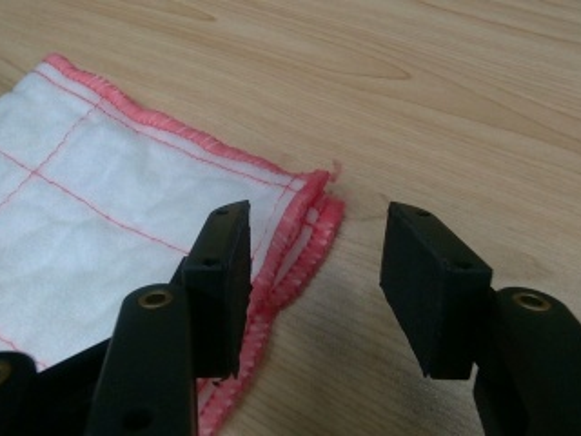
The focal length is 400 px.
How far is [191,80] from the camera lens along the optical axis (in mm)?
171

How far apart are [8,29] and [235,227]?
195 millimetres

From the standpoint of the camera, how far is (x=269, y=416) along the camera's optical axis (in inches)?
4.26

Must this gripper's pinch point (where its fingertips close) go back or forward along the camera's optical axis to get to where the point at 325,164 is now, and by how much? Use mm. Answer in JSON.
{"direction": "forward", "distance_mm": 34}

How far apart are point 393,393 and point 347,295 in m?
0.03

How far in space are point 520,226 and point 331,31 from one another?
0.12 metres

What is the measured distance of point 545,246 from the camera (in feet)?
0.42

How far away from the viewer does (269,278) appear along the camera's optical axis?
0.12 meters

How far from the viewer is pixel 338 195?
140 mm

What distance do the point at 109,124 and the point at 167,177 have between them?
38 mm

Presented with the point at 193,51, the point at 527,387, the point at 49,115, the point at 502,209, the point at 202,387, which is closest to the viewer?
the point at 527,387

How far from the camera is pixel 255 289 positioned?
121 mm

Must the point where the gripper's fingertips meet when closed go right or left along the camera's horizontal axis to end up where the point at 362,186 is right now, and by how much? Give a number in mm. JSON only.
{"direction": "right", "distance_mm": 20}

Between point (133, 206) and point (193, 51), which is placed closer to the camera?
point (133, 206)

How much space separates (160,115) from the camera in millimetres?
161

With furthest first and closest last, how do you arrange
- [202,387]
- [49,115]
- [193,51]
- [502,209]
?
[193,51] > [49,115] > [502,209] > [202,387]

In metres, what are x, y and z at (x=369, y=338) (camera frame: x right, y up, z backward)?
(0.023, -0.036, -0.117)

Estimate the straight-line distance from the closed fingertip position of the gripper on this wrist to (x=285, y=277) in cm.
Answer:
1.8

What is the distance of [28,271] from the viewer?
131 mm

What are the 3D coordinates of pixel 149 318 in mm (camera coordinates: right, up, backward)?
(-23, -17, -64)

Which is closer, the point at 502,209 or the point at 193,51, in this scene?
the point at 502,209

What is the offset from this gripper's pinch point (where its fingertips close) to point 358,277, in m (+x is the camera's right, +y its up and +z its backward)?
(0.016, -0.010, -0.014)

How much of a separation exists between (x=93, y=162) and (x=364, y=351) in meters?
0.12

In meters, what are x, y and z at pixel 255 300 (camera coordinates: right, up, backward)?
(-0.011, -0.025, -0.120)

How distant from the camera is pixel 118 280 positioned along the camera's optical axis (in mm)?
128

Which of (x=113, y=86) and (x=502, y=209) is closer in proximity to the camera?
(x=502, y=209)

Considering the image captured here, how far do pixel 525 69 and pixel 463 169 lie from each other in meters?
0.06
